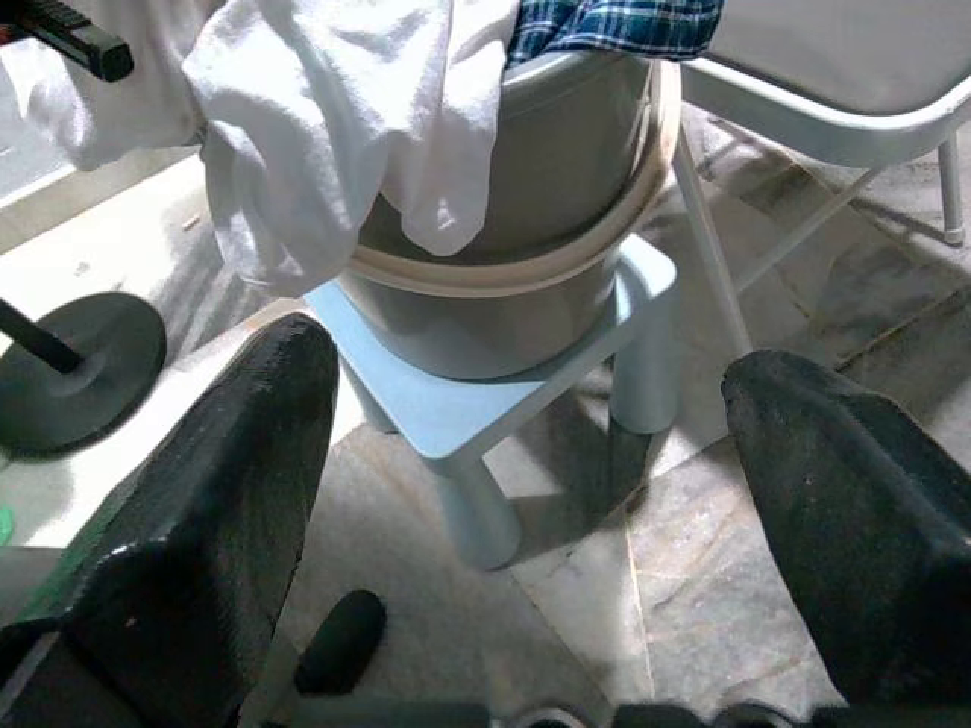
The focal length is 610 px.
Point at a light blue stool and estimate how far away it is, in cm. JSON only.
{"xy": [452, 420], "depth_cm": 53.8}
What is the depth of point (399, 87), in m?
0.243
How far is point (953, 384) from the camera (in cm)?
75.5
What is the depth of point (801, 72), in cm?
49.4
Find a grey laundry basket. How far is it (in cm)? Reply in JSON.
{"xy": [557, 276], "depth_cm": 37.6}
